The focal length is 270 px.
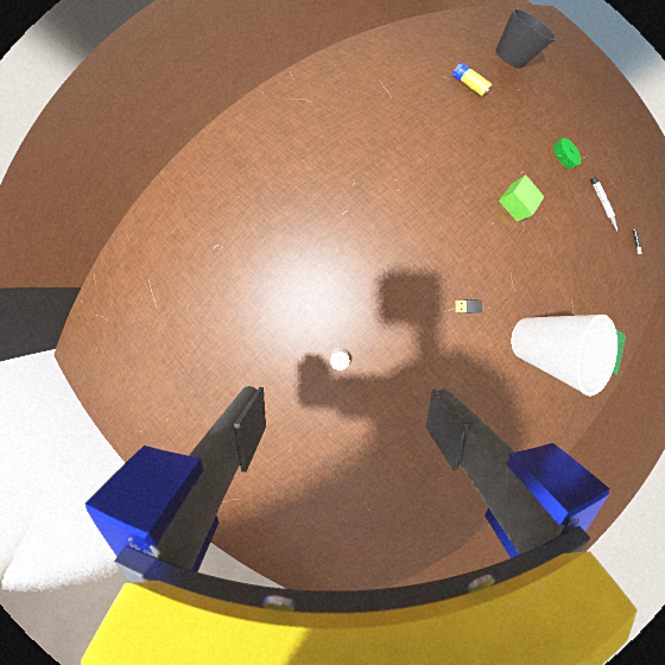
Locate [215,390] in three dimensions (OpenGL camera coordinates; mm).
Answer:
(-128, -63, -269)

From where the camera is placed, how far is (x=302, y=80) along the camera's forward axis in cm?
22.5

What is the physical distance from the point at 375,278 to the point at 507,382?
0.649 ft

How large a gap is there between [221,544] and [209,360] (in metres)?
0.308

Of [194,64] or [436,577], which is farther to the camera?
[436,577]

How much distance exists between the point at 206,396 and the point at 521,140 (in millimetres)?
513

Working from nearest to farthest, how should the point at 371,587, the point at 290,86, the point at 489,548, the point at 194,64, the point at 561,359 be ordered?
the point at 561,359, the point at 290,86, the point at 371,587, the point at 194,64, the point at 489,548

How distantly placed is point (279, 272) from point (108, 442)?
14.71 inches

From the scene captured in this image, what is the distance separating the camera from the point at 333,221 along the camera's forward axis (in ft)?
0.812

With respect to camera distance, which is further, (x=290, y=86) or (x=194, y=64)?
(x=194, y=64)

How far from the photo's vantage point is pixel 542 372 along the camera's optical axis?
26.1 cm

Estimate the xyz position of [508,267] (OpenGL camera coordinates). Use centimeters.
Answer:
(19.7, 7.2, -24.8)

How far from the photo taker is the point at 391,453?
274 millimetres

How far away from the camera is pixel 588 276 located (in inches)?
9.62

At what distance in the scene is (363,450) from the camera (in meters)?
0.274

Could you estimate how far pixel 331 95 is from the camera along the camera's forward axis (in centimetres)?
22.8

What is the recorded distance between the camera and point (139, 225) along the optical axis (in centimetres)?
24.9
